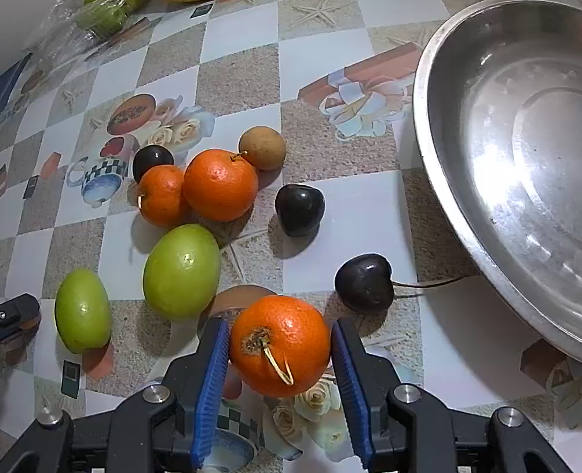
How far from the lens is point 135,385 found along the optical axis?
17.9 centimetres

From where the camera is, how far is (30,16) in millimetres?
387

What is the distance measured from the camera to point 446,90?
0.17 m

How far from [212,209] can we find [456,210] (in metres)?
0.12

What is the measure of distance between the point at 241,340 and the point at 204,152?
108mm

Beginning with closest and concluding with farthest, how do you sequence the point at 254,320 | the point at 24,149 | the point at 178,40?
1. the point at 254,320
2. the point at 178,40
3. the point at 24,149

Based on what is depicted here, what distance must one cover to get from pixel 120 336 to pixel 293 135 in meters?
0.16

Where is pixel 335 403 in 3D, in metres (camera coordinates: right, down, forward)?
(0.021, 0.077, 0.151)

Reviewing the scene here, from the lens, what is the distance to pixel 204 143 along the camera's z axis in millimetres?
226

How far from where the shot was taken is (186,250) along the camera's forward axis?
0.17 m

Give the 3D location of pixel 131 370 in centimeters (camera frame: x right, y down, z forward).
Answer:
(-9.3, 7.9, 18.4)

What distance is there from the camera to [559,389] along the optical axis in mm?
121

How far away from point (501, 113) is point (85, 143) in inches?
12.77

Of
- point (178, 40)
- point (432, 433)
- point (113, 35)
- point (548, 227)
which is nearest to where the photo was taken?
point (432, 433)

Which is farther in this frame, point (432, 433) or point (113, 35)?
point (113, 35)

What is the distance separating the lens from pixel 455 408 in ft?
0.44

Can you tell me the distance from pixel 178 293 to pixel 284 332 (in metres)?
0.07

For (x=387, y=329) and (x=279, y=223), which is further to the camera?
(x=279, y=223)

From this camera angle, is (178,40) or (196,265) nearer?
(196,265)

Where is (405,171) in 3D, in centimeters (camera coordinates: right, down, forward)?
(6.1, -3.5, 18.1)

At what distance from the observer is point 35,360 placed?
0.21 meters

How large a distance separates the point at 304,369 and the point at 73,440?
7.0 centimetres

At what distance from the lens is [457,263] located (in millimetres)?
158
